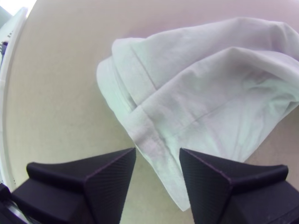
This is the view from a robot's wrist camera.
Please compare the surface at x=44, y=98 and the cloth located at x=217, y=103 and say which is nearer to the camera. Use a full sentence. Of the surface at x=44, y=98 and the cloth located at x=217, y=103, the lower depth value goes to the cloth located at x=217, y=103.
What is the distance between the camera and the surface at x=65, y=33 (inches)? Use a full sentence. The camera sees the surface at x=65, y=33 at a depth of 6.7 inches.
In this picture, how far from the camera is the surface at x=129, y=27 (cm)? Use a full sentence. The z-distance from the camera to the surface at x=129, y=27 is 16.1 centimetres.
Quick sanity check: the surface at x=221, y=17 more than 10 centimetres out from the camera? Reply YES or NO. YES
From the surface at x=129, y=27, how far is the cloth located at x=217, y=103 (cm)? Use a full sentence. A straight line from the surface at x=129, y=27 to the cloth located at x=217, y=103 would be 14.2 centimetres long.
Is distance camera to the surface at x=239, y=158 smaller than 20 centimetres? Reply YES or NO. YES
